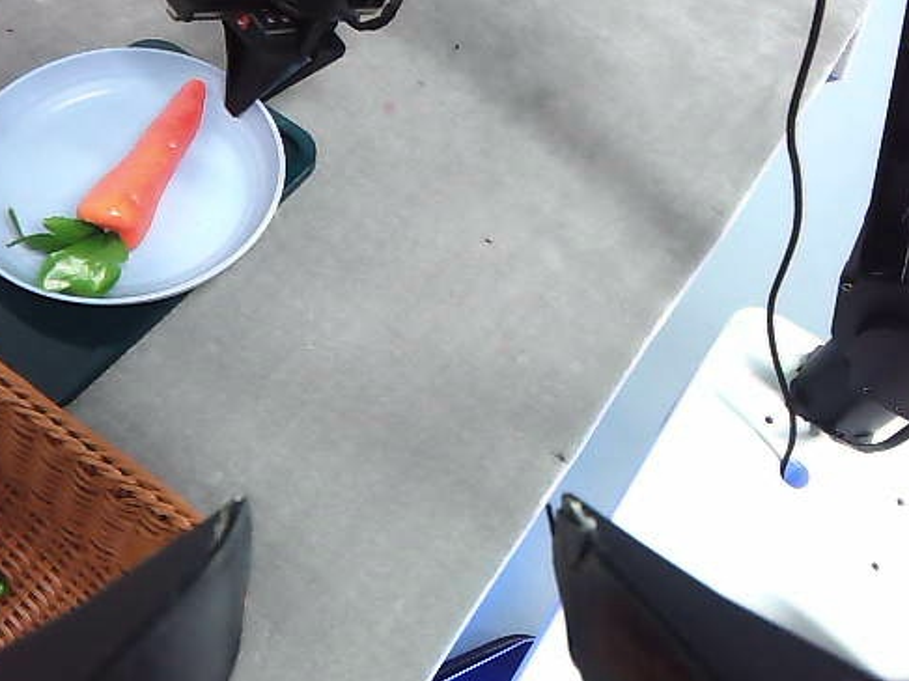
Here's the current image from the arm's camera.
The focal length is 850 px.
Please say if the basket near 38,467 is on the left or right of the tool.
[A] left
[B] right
[A]
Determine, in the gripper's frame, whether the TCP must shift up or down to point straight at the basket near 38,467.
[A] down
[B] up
[A]
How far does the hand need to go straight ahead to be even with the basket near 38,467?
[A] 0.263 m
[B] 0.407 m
[A]
